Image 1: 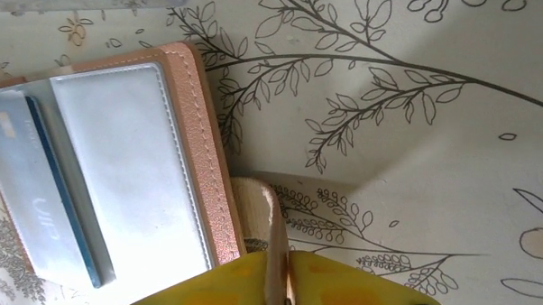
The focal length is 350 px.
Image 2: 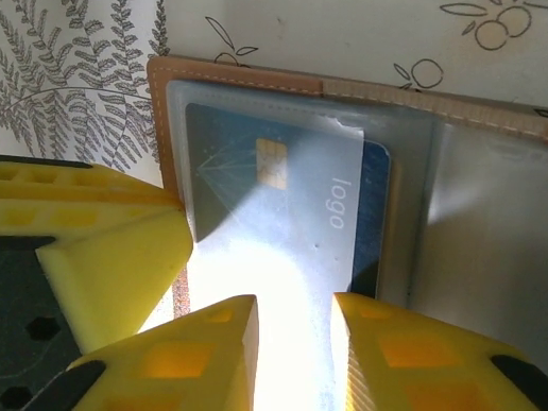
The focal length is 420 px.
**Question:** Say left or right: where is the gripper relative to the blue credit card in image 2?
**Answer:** left

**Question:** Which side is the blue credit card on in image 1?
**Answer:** left

